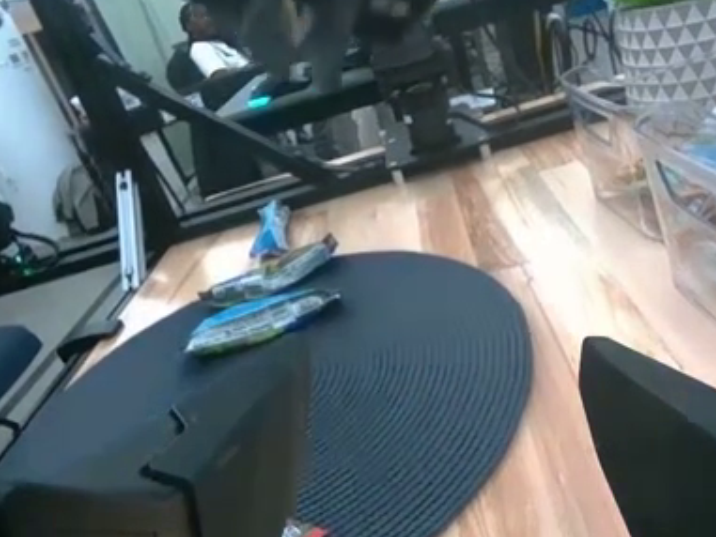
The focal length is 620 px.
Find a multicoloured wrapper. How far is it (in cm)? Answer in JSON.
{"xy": [264, 318], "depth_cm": 48.8}
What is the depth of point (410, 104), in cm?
72.4
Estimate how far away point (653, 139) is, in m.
0.344
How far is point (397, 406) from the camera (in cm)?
36.4
